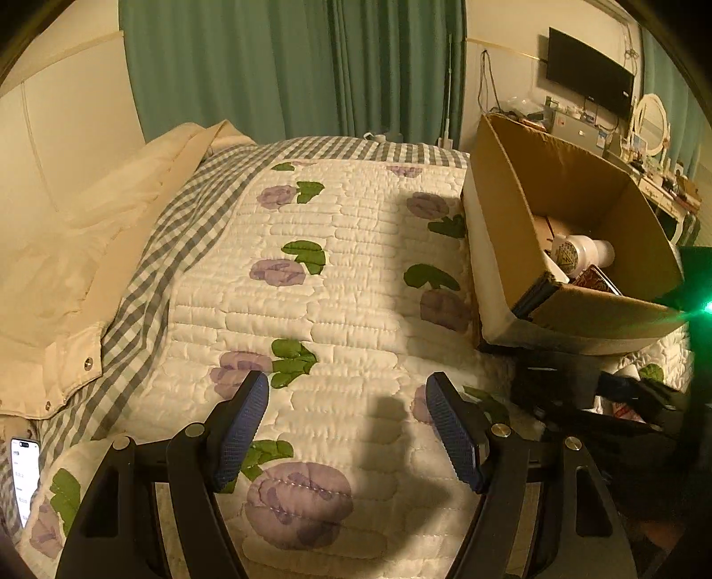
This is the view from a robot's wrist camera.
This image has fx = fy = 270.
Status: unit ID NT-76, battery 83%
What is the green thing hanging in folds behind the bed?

It is a curtain.

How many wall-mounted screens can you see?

I can see one wall-mounted screen.

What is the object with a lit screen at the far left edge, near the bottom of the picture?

A phone

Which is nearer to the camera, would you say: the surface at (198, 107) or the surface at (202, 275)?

The surface at (202, 275)

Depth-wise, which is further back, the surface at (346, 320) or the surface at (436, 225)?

The surface at (436, 225)

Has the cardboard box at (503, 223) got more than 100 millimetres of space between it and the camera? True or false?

True

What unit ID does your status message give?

NT-76

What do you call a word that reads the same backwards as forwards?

A word that reads the same both ways is called a palindrome.

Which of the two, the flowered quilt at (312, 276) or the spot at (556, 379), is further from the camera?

The flowered quilt

